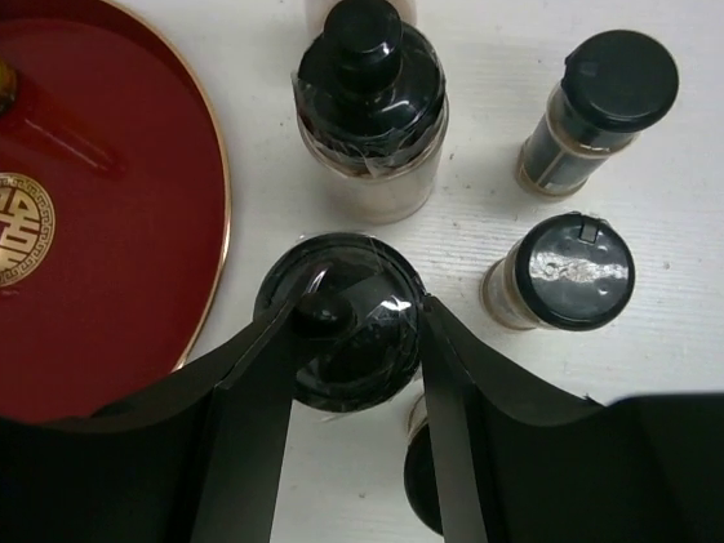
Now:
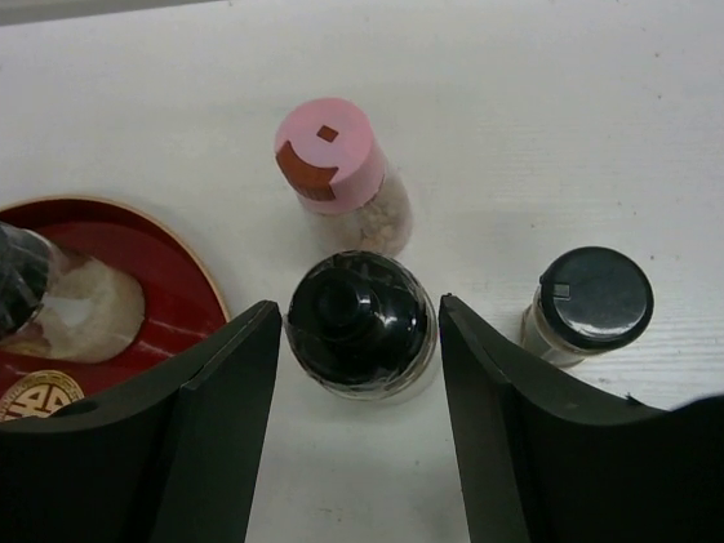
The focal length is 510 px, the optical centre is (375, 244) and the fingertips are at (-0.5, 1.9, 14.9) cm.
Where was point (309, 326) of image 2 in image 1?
[322, 80]
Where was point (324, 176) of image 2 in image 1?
out of view
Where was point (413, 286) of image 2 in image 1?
[434, 55]
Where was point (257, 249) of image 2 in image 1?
[248, 61]
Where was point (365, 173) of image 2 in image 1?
out of view
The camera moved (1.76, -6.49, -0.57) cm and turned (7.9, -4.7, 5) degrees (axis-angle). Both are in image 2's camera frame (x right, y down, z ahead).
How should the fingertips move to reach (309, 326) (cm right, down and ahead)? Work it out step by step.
Same point in image 1: (322, 80)
Lens distortion: small
Without the rotation = (322, 80) rotated by (-7.9, 4.7, -5) degrees = (355, 159)
Shift in y = 159 − 326 = -167 px
Pixels from centre = 159 − 244 = -85 px
Depth = (focal length × move down − pixels from centre × move ahead) / shift = (510 × (-6.49) − (-85) × (-0.57)) / (-167) = (-3309.9 − 48.45) / (-167) = -3358.35 / (-167) = 20.1 cm
Right of the camera = (x − centre x) × depth / focal length = (309 − 375) × 20.1 / 510 = -2.6 cm
Down from the camera = (y − centre y) × depth / focal length = (326 − 244) × 20.1 / 510 = 3.2 cm
Offset = (right, down, depth) − fingertips = (-2.6, 3.2, 20.1) − (-0.5, 1.9, 14.9) = (-2.1, 1.3, 5.2) cm
Is that point where the fingertips would close? no
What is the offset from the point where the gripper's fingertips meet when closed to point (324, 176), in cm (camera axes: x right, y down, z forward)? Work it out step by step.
Same point in image 1: out of view, so can't triangulate
Depth ≈ 22.7 cm
Right of the camera = (x − centre x) × depth / focal length = (324 − 375) × 22.7 / 510 = -2.3 cm
Down from the camera = (y − centre y) × depth / focal length = (176 − 244) × 22.7 / 510 = -3.0 cm
Offset = (right, down, depth) − fingertips = (-2.3, -3.0, 22.7) − (-0.5, 1.9, 14.9) = (-1.8, -4.9, 7.8) cm
Is that point where the fingertips would close? no
